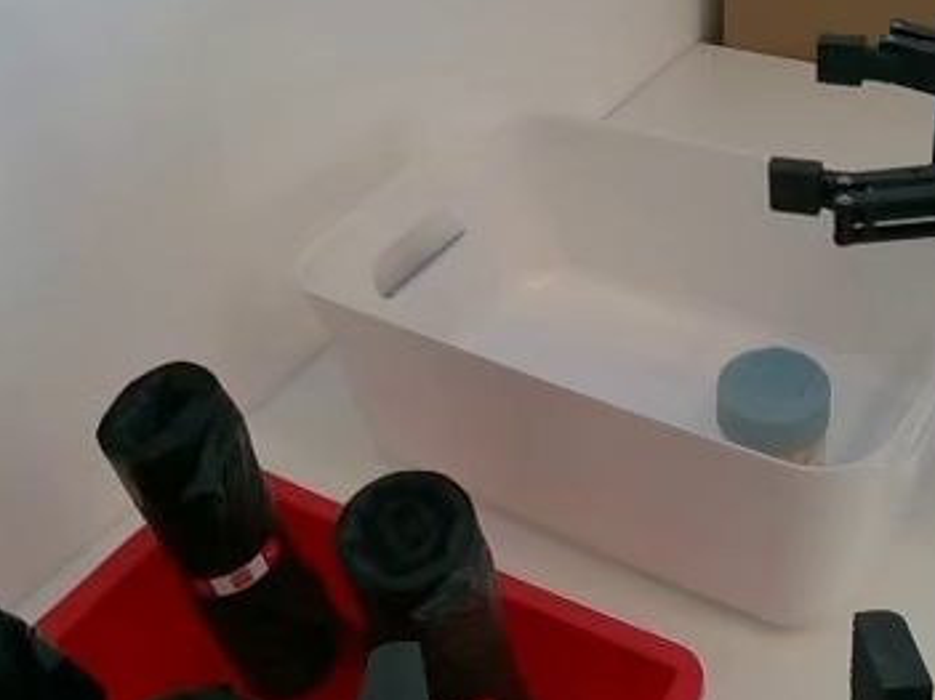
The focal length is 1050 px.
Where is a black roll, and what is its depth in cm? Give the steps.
Position in the image: (174, 437)
Endpoints: (176, 562), (272, 505)
Size in the image = sqrt((272 - 176)**2 + (562 - 505)**2) = 112 px
Actual size ~ 3.8 cm
Depth = focal length * actual size / size in the image = 1050 * 3.8 / 112 = 35.6 cm
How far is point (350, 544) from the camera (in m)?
0.30
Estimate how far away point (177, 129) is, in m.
0.51
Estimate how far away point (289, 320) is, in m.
0.61
